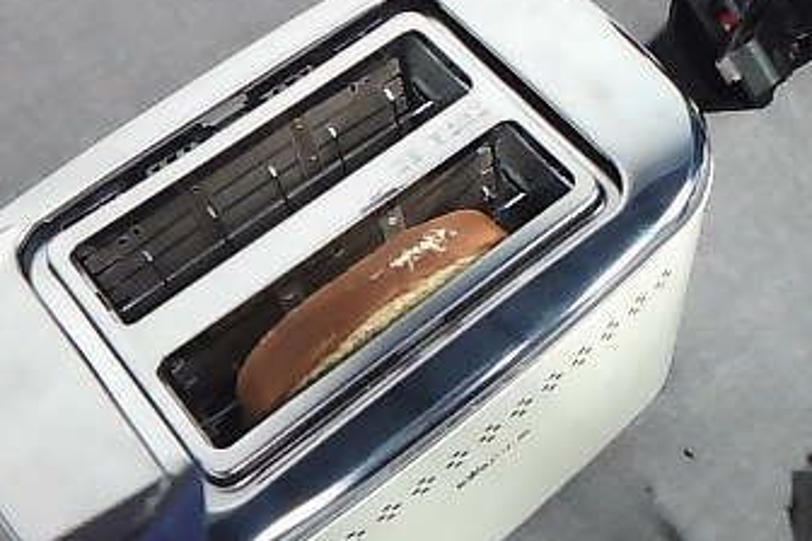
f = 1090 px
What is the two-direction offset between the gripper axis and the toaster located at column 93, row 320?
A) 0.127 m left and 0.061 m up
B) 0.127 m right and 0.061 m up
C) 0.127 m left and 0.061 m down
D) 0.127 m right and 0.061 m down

C

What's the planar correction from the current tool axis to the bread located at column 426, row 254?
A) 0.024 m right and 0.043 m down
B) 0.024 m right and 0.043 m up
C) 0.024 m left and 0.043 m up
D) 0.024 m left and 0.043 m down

D

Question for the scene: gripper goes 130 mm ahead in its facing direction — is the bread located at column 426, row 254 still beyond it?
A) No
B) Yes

B

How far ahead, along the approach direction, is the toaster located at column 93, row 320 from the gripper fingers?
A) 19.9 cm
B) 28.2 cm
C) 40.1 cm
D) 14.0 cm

A

